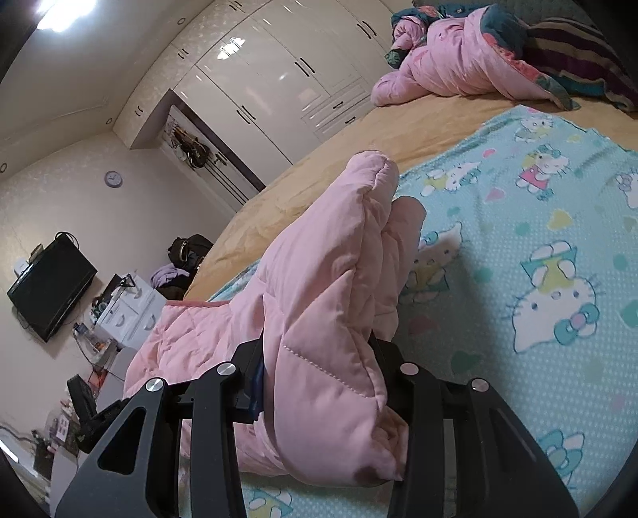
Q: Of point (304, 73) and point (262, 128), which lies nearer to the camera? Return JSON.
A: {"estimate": "point (304, 73)"}
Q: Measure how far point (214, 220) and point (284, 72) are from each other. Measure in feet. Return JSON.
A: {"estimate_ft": 7.1}
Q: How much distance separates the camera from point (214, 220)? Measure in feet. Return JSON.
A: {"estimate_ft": 10.4}
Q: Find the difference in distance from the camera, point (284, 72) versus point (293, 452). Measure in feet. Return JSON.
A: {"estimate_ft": 6.0}
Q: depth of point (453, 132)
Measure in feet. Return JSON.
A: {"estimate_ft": 1.5}
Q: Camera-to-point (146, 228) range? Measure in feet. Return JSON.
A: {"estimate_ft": 6.9}
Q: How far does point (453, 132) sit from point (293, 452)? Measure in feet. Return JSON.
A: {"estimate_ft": 2.1}
